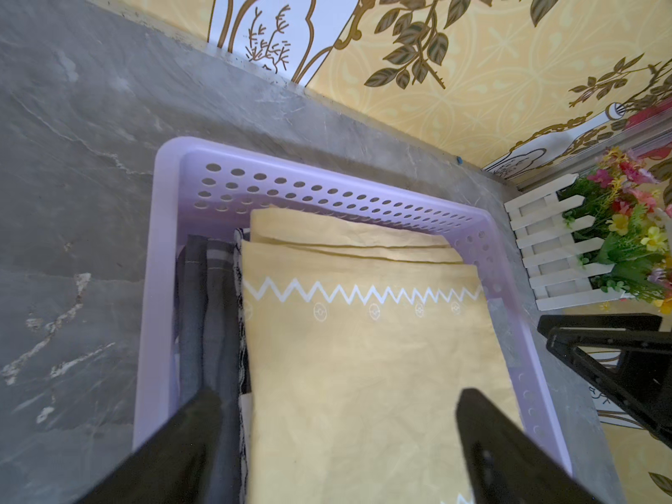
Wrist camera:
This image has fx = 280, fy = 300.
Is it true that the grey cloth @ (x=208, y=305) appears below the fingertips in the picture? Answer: No.
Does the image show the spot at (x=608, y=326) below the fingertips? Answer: No.
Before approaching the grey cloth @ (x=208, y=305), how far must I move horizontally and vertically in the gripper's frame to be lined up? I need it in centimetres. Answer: Left: 8.4 cm, then down: 2.9 cm.
